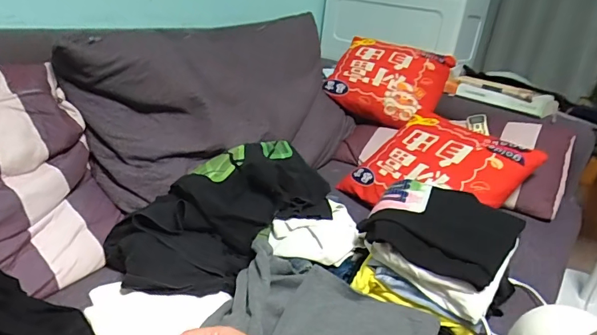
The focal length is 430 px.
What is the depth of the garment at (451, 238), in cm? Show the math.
Opposite edges: (360, 221), (489, 285)
Real size: about 26.4 cm
Size in the image = sqrt((489 - 360)^2 + (285 - 221)^2) = 144 px
Distance = focal length * real size / size in the image = 430 * 26.4 / 144 = 78.8 cm
